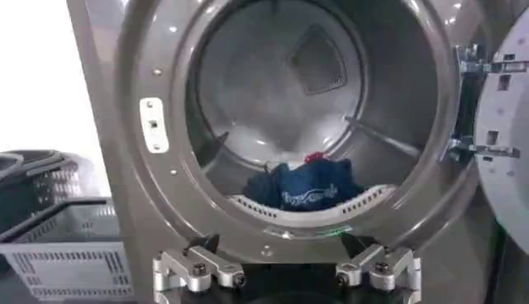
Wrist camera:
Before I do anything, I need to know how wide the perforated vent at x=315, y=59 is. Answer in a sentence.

A gripper closing on the perforated vent at x=315, y=59 needs an opening of about 2.2 cm.

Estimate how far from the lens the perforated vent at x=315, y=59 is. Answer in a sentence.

The range from the camera to the perforated vent at x=315, y=59 is 13.1 cm.

